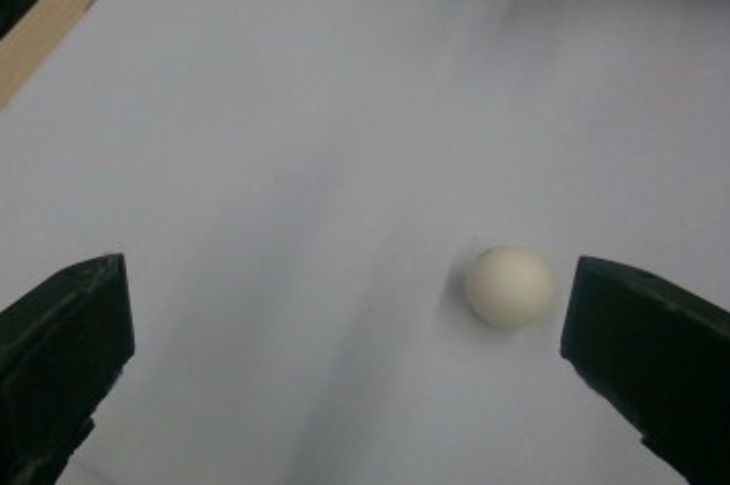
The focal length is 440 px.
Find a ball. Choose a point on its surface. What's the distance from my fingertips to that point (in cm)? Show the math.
Where the fingertips would meet: at (345, 270), depth ≈ 11.4 cm
Ball: at (510, 288), depth ≈ 20.3 cm
Forward = object depth - fingertip depth = 20.3 - 11.4 = 8.9 cm
Right of the fingertips ≈ 8.4 cm
Down from the fingertips ≈ 1.4 cm
Straight-line distance = √(forward² + right² + down²) = √(8.9² + 8.4² + 1.4²) = 12.3 cm
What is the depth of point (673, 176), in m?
0.255
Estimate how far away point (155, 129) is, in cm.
33.2
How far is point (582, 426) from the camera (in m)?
0.207
